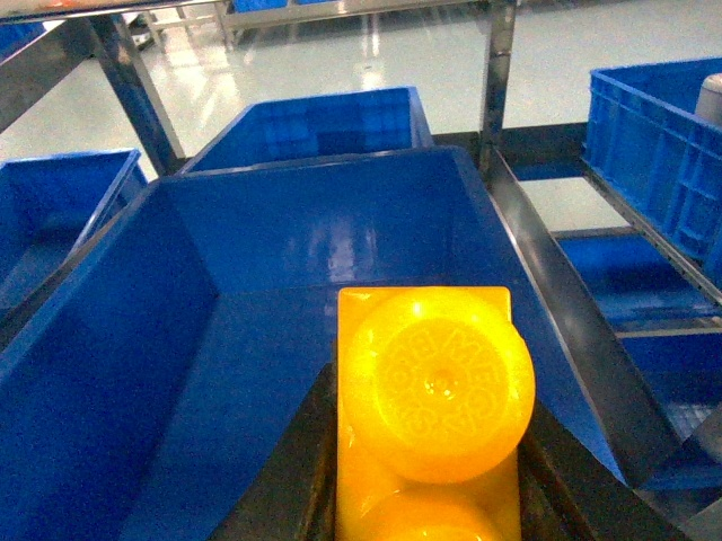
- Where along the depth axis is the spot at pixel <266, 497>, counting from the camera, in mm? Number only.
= 62
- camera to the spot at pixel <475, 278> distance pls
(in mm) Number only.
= 401
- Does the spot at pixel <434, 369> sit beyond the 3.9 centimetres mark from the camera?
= yes
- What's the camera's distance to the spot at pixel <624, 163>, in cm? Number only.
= 74.0
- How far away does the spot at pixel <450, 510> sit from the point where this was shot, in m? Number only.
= 0.067
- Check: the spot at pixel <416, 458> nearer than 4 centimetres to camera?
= no
